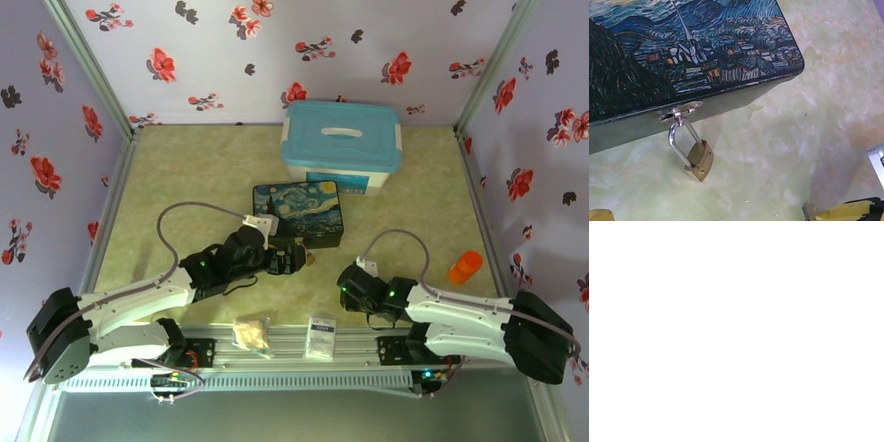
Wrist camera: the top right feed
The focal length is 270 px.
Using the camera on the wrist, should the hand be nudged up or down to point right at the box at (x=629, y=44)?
up
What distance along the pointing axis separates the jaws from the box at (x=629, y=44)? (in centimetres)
~8.7 cm
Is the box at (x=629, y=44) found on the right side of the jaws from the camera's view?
nope
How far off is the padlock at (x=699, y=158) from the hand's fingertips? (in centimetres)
~13.1 cm
